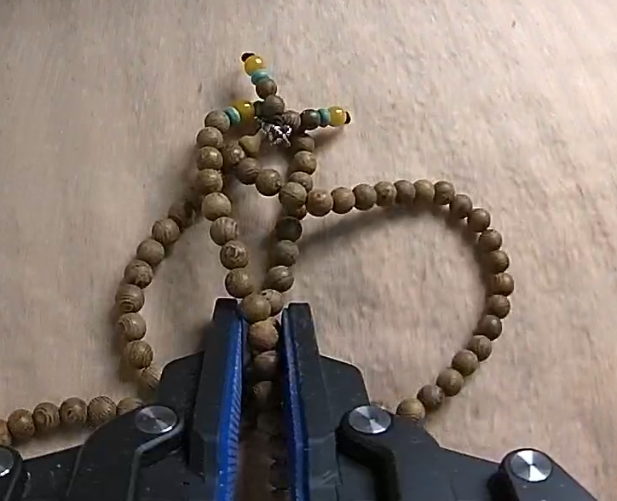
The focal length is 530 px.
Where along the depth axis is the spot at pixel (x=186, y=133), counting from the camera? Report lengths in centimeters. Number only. 13.5
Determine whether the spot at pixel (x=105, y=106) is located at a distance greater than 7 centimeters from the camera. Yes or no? Yes
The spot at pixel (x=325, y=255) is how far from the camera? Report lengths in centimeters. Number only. 13.2
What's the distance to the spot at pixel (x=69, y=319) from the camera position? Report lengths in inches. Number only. 4.5
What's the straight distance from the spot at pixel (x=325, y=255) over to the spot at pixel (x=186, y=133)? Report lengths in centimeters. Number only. 4.9
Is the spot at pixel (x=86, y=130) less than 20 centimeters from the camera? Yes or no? Yes
